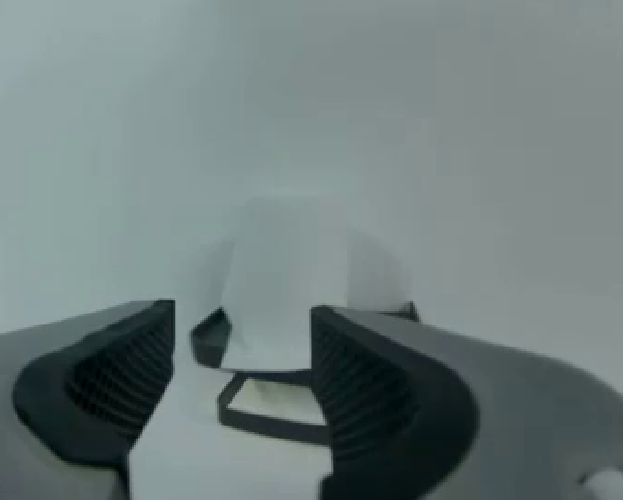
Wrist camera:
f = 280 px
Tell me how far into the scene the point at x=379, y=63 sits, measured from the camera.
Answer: about 8.8 in
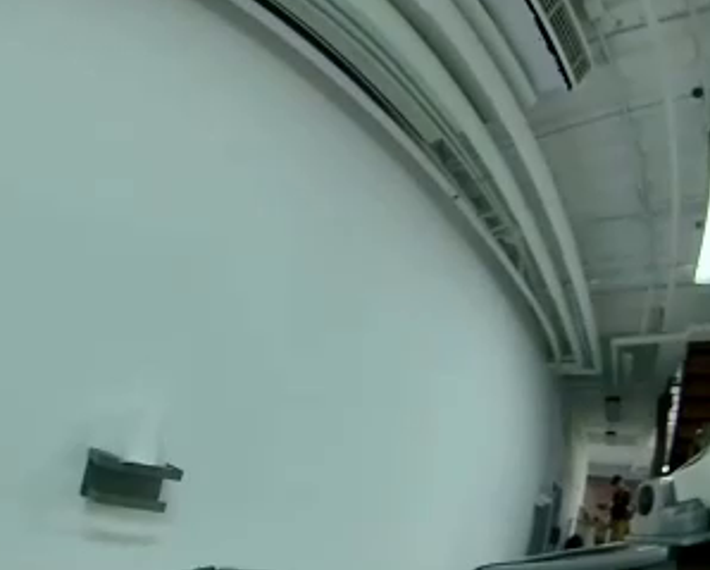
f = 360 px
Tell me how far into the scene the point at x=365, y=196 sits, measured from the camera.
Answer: about 57.3 in
